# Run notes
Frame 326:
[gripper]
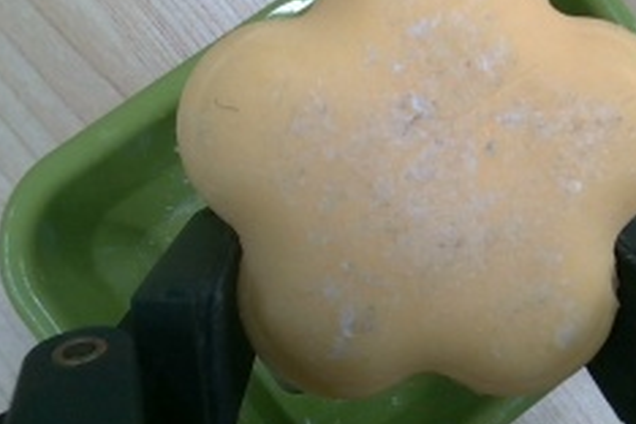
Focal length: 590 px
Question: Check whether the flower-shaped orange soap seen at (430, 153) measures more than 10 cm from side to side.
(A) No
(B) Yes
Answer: A

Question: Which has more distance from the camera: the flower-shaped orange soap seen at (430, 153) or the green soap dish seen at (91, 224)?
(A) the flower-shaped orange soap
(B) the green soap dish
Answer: B

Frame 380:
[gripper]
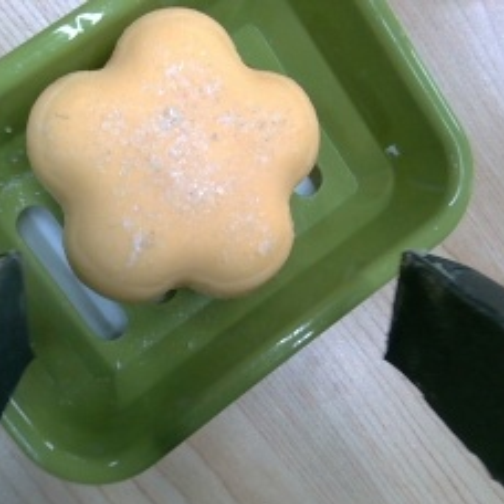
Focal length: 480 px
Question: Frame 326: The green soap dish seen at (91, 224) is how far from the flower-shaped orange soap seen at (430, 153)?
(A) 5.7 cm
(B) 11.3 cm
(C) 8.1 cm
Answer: C

